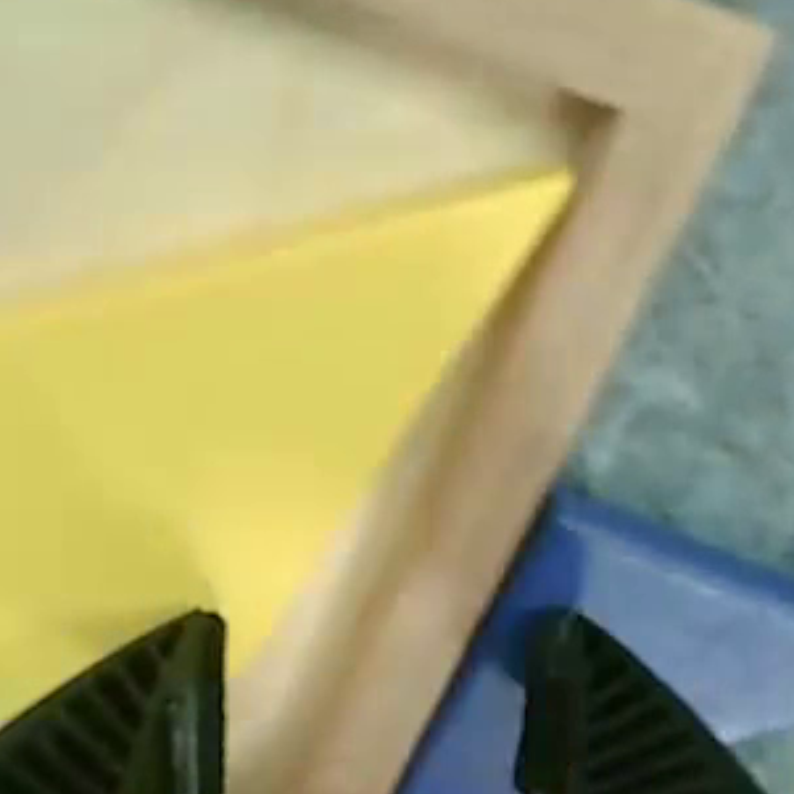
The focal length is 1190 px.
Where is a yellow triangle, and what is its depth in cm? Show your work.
Location: (193, 426)
Edge pixels: (200, 251), (287, 610)
Span in the image = sqrt((287 - 200)^2 + (610 - 251)^2) = 369 px
True span: about 3.8 cm
Distance from the camera = focal length * true span / span in the image = 1190 * 3.8 / 369 = 12.3 cm
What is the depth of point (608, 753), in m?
0.100
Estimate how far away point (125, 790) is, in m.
0.095
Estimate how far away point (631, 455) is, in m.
0.123
